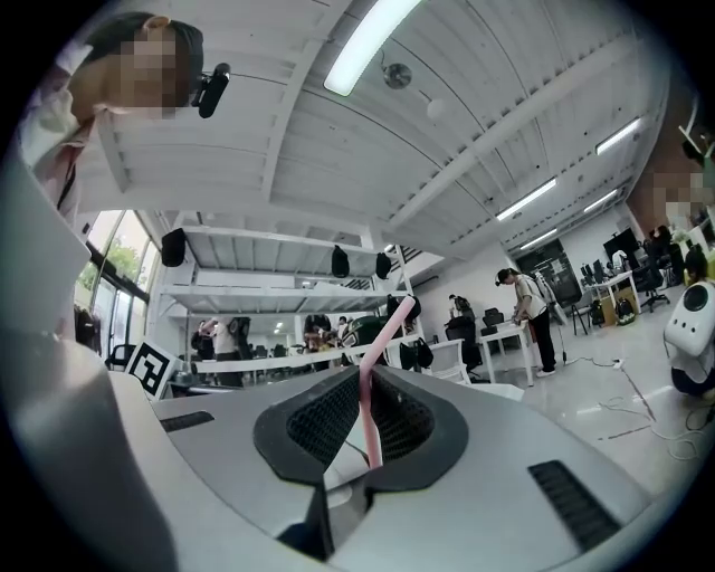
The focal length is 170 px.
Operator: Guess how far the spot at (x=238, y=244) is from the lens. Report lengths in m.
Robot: Maybe 1.11m.
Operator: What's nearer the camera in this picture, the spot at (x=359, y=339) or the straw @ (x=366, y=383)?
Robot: The straw @ (x=366, y=383), I think.
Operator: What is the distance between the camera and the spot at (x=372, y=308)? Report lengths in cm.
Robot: That's 202cm.
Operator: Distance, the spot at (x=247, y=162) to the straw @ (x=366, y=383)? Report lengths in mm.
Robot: It's about 2247mm.
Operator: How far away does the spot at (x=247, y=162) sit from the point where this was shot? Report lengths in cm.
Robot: Somewhere near 137cm.
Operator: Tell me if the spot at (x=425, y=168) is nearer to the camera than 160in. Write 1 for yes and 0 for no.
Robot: 1
